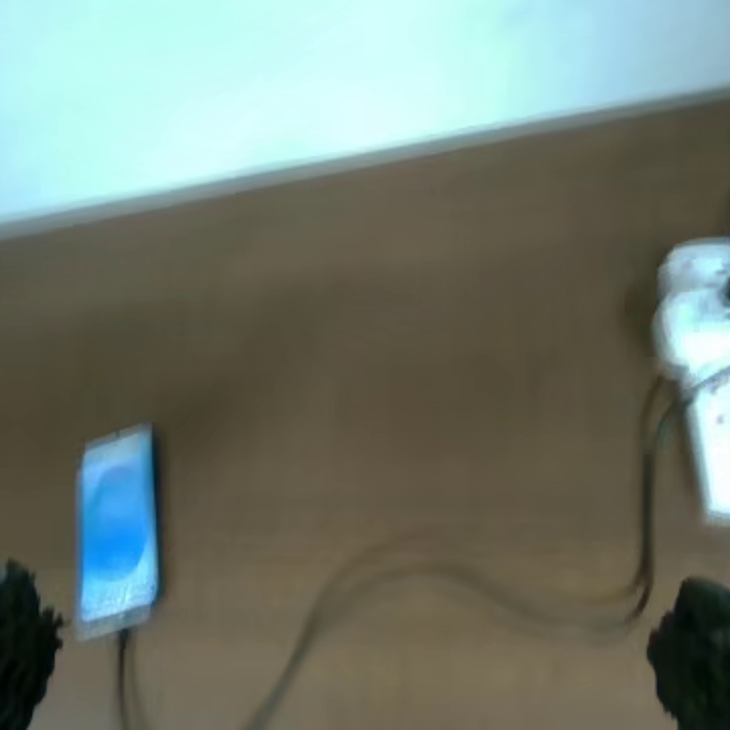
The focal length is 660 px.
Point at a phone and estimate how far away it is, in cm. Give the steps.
Location: (118, 568)
Opposite edges: (117, 630), (120, 433)
Span in pixels = √((120 - 117)² + (630 - 433)²) = 197 px
Actual span ≈ 17.2 cm
Distance from the camera = focal length × actual span / span in pixels = 660 × 17.2 / 197 = 57.6 cm
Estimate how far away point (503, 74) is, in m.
0.607
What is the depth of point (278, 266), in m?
0.663
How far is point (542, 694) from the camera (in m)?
0.427
